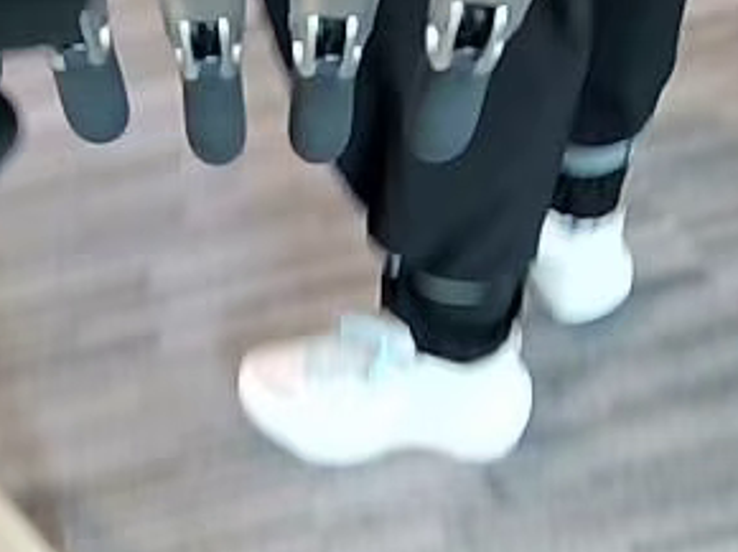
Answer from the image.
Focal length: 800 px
How far does the surface at (319,283) lie from the point of view of this shot? Report lengths in centimeters.
=> 93.8
What distance separates the surface at (398,497) from the surface at (319,283)? Report lengths in centimeters.
=> 26.6
In this picture, how far from the camera is the surface at (390,517)? Report lengths in centimeters.
=> 77.8
Is the surface at (507,303) nearer to the camera than the surface at (215,372), or the other way round?
=> surface at (507,303)
